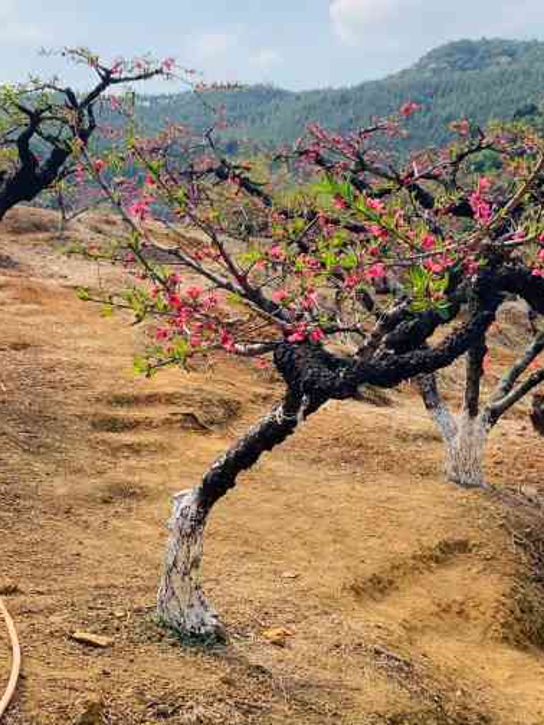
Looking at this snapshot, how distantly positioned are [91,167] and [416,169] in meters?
5.21

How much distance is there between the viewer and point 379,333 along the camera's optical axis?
5787mm

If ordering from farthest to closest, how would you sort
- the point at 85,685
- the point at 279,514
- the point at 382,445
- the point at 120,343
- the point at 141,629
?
the point at 120,343
the point at 382,445
the point at 279,514
the point at 141,629
the point at 85,685

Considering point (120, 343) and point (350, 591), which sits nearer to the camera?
point (350, 591)

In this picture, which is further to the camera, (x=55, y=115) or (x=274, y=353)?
(x=55, y=115)

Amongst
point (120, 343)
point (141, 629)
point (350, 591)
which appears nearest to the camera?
point (141, 629)

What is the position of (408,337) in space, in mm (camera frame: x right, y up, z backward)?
(904, 168, -5977)

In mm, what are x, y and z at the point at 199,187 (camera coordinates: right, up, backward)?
(-710, 1741, -9188)

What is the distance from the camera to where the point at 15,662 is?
14.8ft

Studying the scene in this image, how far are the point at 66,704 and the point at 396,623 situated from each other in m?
3.31

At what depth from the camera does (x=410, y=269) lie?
505 centimetres

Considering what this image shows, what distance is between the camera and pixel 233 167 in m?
10.9

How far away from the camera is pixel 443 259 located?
518cm

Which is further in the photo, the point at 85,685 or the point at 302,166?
the point at 302,166

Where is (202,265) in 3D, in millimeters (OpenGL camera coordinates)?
(-475, 674, -6398)

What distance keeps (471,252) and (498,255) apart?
0.69 metres

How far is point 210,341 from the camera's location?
562 centimetres

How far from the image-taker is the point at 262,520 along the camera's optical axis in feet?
28.4

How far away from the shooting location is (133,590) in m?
6.24

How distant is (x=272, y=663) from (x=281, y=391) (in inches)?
335

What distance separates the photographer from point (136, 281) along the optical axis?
20490mm

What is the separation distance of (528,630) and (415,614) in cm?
116

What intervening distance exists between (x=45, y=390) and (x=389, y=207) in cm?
647
